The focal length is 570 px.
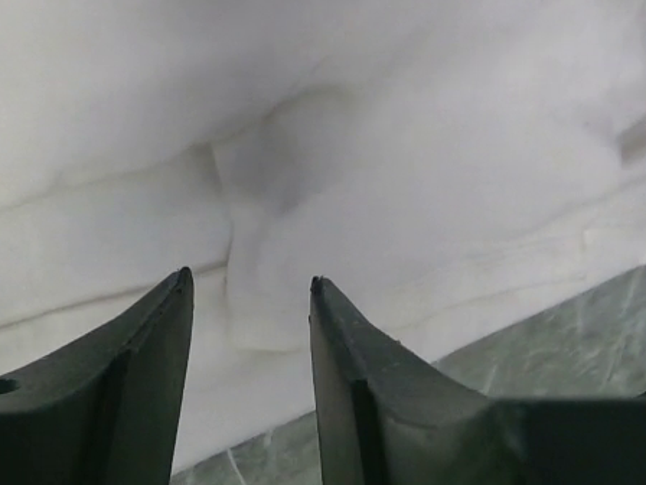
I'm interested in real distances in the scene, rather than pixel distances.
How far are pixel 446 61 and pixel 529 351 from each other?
7.01 inches

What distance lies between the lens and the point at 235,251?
21.5 centimetres

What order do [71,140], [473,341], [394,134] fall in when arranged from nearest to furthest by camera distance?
[71,140] < [394,134] < [473,341]

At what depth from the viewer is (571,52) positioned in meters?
0.253

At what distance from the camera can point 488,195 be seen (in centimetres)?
26.4

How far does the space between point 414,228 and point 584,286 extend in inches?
5.06

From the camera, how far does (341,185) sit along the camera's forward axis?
0.739 ft

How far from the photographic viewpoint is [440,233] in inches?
10.24

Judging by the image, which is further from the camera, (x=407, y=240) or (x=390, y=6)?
(x=407, y=240)

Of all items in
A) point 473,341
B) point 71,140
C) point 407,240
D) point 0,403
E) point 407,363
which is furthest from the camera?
point 473,341

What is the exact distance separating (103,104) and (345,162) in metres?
0.093

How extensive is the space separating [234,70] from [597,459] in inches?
6.91

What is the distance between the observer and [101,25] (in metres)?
0.164

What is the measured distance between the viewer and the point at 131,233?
19.4cm

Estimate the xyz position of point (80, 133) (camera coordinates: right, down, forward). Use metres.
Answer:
(-0.078, -0.035, 0.173)

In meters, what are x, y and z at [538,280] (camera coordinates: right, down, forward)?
(0.111, 0.020, 0.304)

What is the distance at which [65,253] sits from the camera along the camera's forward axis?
18.6 cm

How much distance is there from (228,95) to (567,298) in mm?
225

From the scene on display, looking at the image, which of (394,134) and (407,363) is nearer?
(407,363)

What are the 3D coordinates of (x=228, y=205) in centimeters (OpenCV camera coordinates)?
(-3.5, -1.4, 20.6)

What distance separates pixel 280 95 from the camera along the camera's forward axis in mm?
199

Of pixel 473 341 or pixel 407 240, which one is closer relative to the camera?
pixel 407 240

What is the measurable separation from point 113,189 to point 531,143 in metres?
0.185
